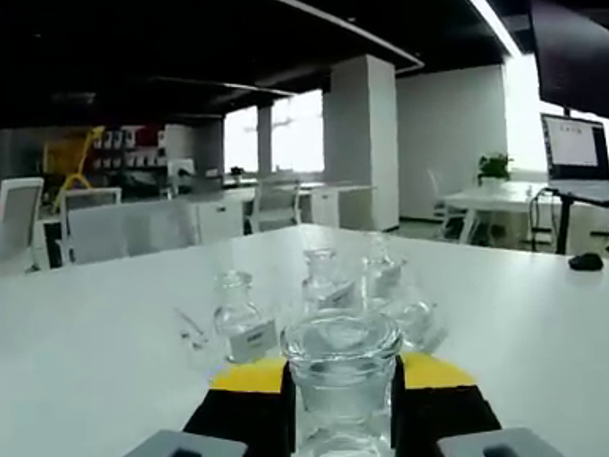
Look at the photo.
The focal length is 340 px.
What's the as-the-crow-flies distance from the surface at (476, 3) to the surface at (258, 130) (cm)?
Roughly 450 cm
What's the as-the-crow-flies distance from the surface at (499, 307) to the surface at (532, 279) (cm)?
Roughly 19 cm
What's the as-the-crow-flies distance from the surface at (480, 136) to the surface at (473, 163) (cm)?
Roughly 43 cm
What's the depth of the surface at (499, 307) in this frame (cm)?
Roughly 51 cm
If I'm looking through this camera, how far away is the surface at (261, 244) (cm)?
Roughly 111 cm
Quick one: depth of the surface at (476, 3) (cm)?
Roughly 232 cm
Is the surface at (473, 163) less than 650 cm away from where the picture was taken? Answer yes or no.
Yes
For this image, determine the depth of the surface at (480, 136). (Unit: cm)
Roughly 443 cm
